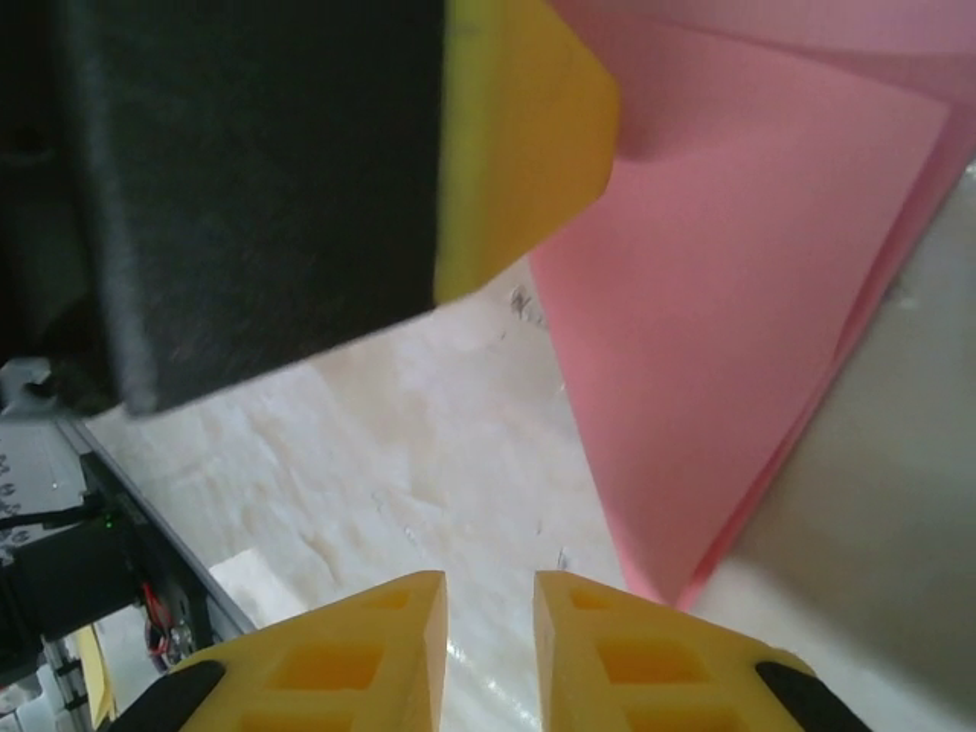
fingertips to the pink paper near (709, 296), full move in tool frame pls
right 1.3 in; up 1.7 in; forward 0.6 in
